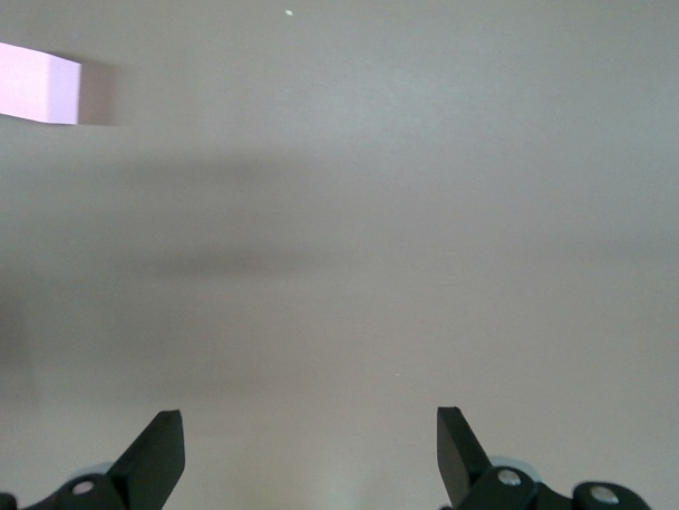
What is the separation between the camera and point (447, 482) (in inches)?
5.24

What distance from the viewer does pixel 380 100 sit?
0.484m

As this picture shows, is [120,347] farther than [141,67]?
Yes

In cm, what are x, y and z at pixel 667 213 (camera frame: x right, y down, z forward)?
(42.2, -5.3, 55.0)

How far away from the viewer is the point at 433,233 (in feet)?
1.739

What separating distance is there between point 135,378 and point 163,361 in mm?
45

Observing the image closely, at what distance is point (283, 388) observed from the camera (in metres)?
0.570

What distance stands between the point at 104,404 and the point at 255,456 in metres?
0.212

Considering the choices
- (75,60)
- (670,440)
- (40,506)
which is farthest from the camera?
(670,440)

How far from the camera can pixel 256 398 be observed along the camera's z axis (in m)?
0.570

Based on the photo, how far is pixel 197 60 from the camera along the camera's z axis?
457mm

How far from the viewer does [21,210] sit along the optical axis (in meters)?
0.481

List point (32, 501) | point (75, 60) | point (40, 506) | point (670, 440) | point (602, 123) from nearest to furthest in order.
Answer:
1. point (40, 506)
2. point (75, 60)
3. point (602, 123)
4. point (32, 501)
5. point (670, 440)

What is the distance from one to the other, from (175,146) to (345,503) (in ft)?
1.787

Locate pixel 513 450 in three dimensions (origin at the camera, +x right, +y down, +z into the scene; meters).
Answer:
(0.257, 0.288, 0.630)

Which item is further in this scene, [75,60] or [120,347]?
[120,347]

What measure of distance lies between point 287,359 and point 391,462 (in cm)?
22.5

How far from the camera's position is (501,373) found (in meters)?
0.592

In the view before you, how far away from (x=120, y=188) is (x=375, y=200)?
0.290 m

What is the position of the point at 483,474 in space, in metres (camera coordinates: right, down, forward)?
(0.037, 0.056, 0.109)

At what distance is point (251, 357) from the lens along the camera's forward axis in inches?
21.80

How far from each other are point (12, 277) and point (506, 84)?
61.5cm

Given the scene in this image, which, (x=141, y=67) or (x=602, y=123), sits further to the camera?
(x=602, y=123)
